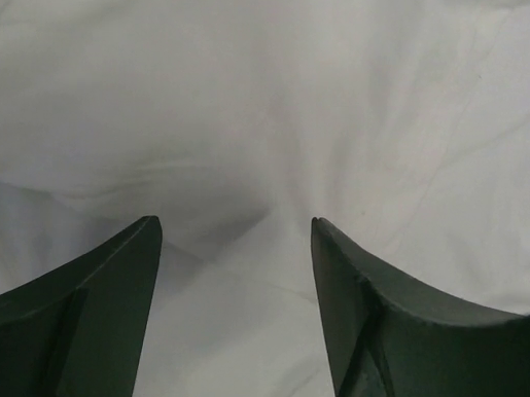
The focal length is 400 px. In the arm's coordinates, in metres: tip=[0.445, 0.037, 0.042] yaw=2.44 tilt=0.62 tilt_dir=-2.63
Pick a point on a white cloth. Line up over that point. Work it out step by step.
White cloth: at (237, 73)
Where the gripper would land: (222, 200)
Error right in the image ~ 0.007 m
Error up in the image ~ 0.053 m
Image right, in the arm's axes = (cos(yaw), sin(yaw)) = (cos(2.44), sin(2.44)) = (-0.764, 0.645)
Image up, in the arm's axes = (-sin(yaw), cos(yaw)) = (-0.645, -0.764)
Move = error right * image right + error up * image up = 0.007 * (-0.764, 0.645) + 0.053 * (-0.645, -0.764) = (-0.040, -0.036) m
Goal = tip + move = (0.445, 0.037) + (-0.040, -0.036) = (0.405, 0.001) m
Length of the move = sqrt((-0.040)**2 + (-0.036)**2) = 0.054 m
Lined up already (within 0.02 m)? 0.054 >= 0.02, so no
